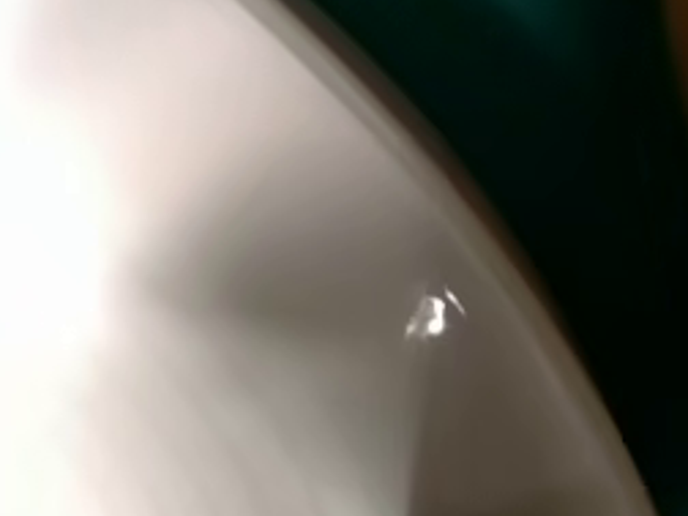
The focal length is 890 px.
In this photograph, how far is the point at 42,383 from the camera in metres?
0.11

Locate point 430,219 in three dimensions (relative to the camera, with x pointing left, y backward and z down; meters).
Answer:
(-0.008, -0.078, -0.003)

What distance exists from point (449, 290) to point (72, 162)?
0.129 feet

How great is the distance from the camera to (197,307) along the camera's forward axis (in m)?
0.09

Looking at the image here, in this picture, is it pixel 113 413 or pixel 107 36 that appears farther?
pixel 113 413

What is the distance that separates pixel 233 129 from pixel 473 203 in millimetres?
23

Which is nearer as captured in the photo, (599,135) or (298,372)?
(599,135)

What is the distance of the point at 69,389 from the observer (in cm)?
10.5

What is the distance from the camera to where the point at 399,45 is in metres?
0.07

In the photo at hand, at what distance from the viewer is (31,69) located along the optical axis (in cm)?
8.8

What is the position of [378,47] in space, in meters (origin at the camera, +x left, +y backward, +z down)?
(-0.003, -0.076, -0.018)

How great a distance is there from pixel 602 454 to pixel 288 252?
35 mm

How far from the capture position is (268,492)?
100 mm

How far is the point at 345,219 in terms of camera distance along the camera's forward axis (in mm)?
82

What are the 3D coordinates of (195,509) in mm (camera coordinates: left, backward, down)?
(17, -106, 29)

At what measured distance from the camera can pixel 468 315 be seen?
0.08 meters

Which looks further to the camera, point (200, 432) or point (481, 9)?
point (200, 432)

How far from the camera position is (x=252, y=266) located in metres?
0.09

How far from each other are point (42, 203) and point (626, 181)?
0.192 feet

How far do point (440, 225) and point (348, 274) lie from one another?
1.1cm

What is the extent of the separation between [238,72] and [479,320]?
31 millimetres
